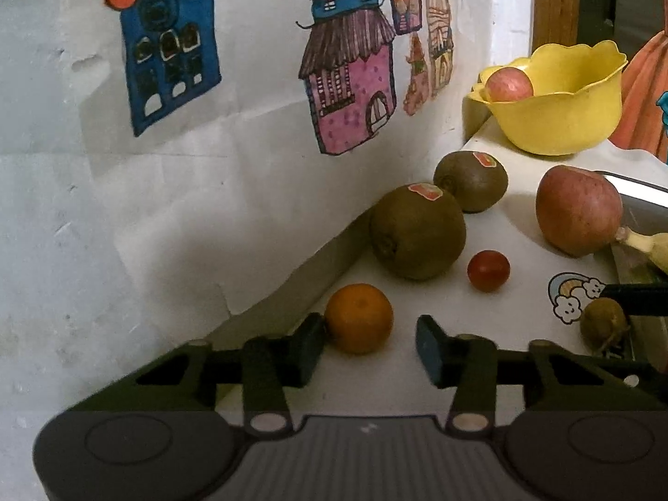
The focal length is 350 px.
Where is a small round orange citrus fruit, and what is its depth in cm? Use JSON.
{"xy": [358, 319], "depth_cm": 15.0}
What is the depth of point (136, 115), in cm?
7.8
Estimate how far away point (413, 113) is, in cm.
22.0
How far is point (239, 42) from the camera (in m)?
0.100
